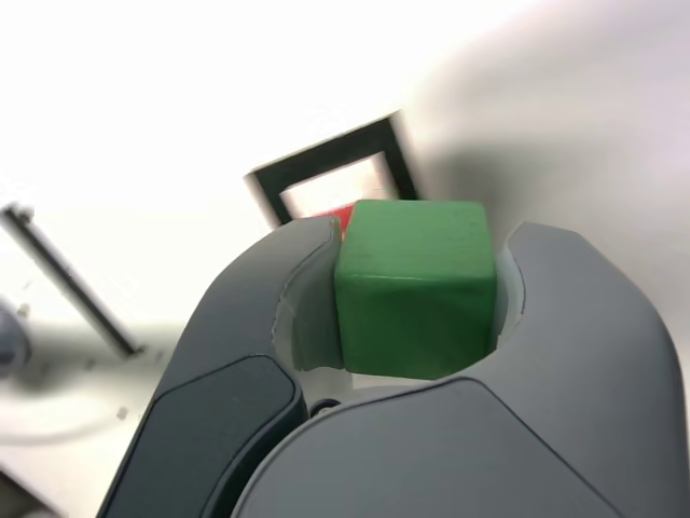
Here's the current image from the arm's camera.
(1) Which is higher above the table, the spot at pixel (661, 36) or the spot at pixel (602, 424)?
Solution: The spot at pixel (602, 424).
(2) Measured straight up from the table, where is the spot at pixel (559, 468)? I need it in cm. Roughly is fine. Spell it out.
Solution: Twenty-one centimetres.
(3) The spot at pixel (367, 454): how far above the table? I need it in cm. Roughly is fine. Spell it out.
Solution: Twenty-one centimetres.
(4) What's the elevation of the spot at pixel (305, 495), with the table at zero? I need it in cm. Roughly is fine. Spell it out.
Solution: Twenty-one centimetres.
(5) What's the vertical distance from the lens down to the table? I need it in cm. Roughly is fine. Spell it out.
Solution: Twenty-four centimetres.
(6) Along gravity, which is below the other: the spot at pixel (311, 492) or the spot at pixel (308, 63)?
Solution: The spot at pixel (308, 63).
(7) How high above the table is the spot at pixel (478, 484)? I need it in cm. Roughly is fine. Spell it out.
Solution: Twenty-one centimetres.
